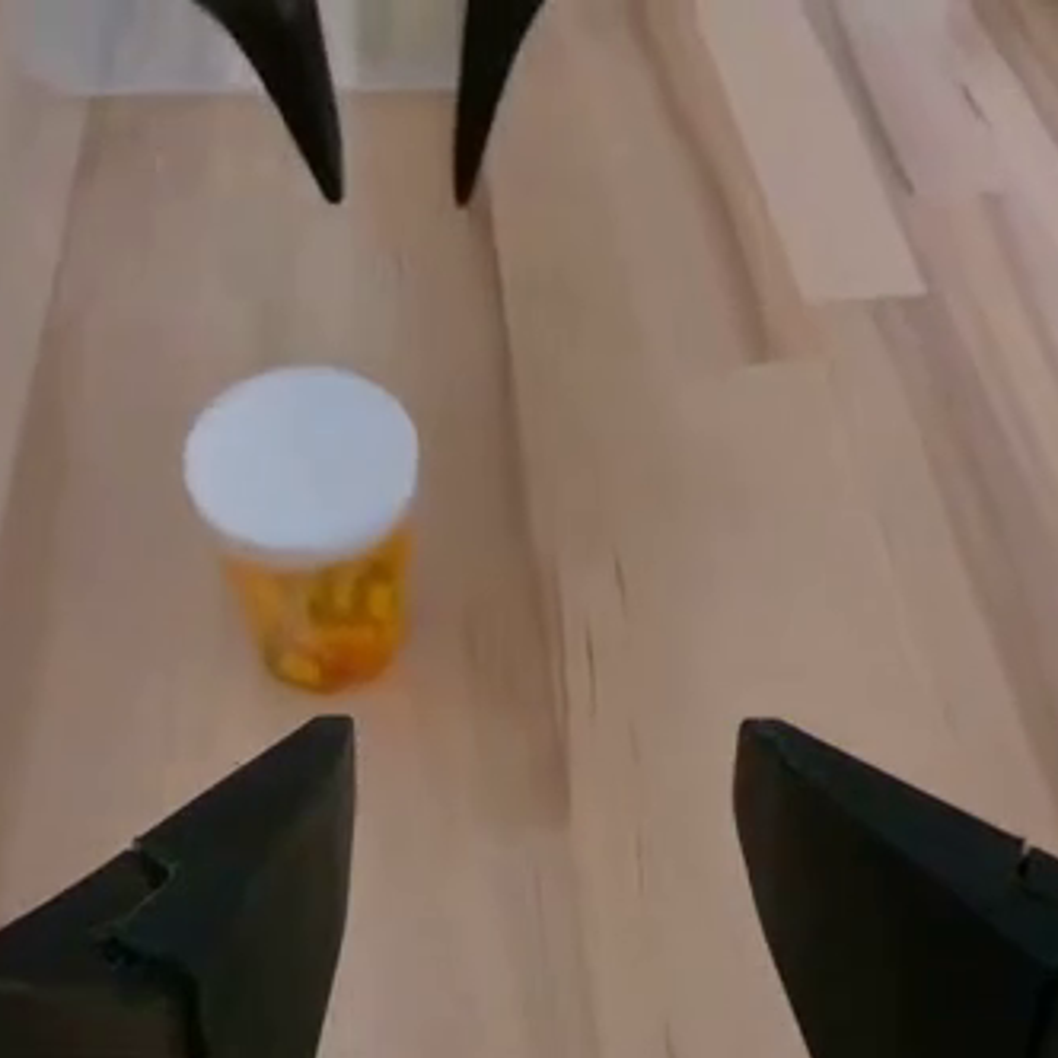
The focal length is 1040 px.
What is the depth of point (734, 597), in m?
0.262
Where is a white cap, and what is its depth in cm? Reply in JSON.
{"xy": [301, 444], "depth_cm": 20.1}
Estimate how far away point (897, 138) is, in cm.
36.6
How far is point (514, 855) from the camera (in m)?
0.225
